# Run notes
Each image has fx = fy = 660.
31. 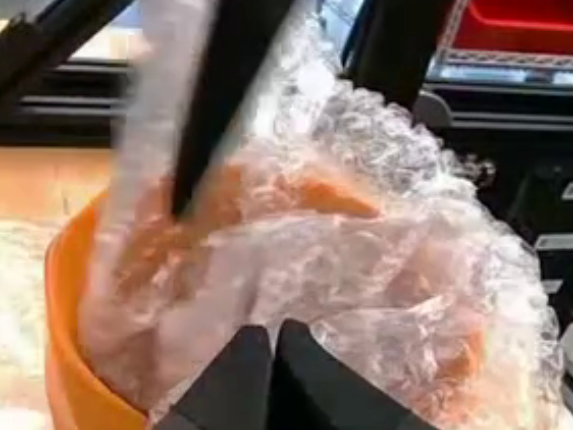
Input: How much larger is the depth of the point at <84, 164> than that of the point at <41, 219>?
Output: Around 4.3 cm
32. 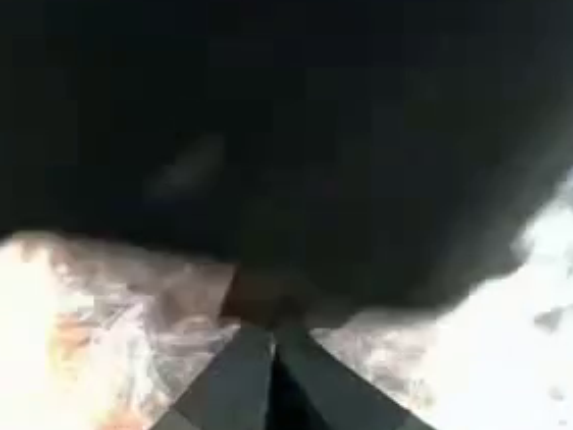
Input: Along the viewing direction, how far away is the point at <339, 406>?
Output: Around 7.7 cm
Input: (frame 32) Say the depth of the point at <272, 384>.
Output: Around 8.7 cm
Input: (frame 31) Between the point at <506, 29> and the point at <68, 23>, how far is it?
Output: Around 176.3 cm
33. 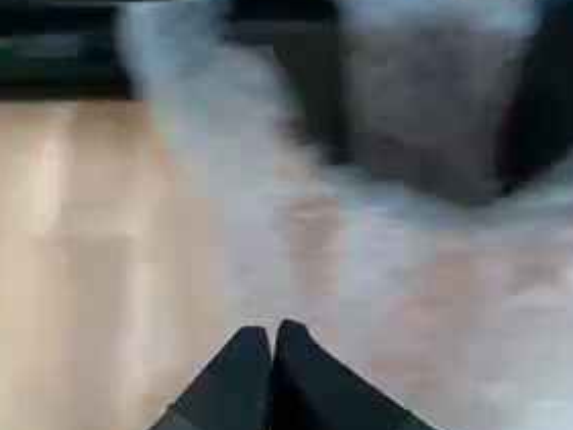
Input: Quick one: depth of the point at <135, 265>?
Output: Around 26.2 cm
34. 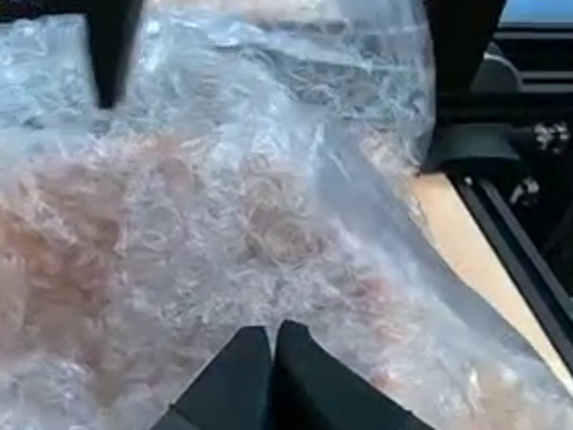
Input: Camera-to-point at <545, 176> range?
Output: Around 42.4 cm
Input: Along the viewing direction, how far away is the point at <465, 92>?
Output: Around 35.4 cm
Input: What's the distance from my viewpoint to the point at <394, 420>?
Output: Around 7.3 cm
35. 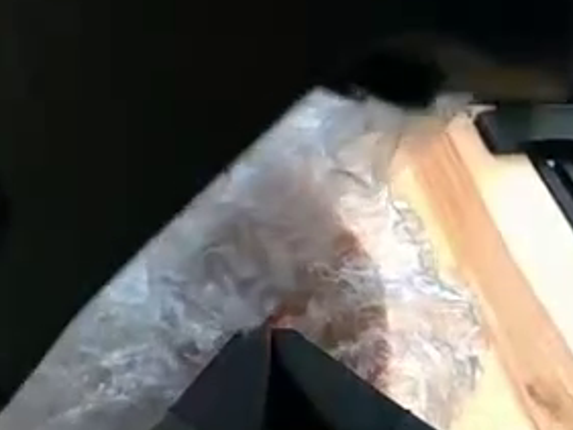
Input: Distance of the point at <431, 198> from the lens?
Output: Around 28.6 cm
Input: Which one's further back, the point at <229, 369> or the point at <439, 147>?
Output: The point at <439, 147>
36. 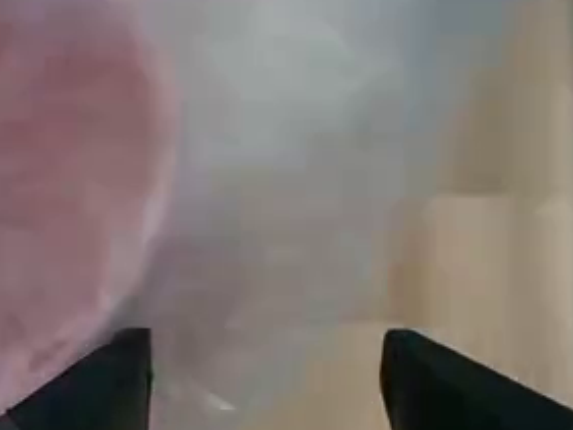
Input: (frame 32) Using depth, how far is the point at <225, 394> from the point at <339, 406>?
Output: Around 1.4 cm
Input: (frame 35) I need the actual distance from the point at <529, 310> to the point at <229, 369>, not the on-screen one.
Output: Around 19.1 cm
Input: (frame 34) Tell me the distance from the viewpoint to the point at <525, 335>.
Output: Around 26.6 cm
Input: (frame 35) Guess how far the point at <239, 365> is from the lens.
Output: Around 8.8 cm
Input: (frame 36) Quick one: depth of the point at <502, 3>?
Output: Around 20.9 cm
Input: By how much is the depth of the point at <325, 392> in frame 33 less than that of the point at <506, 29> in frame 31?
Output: 180.5 cm
